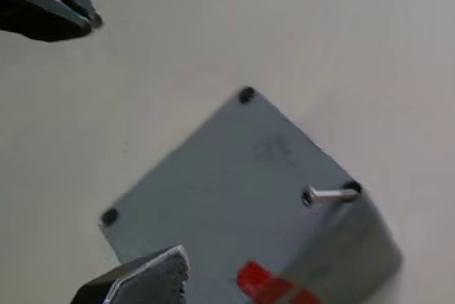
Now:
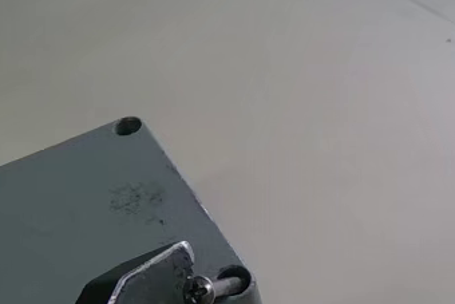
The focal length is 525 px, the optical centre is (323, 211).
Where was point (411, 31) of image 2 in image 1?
out of view
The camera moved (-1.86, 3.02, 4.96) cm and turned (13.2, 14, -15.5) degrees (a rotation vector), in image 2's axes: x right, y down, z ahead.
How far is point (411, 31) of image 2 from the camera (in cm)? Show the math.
Same point in image 1: out of view, so can't triangulate
Depth by eye ≈ 27.0 cm
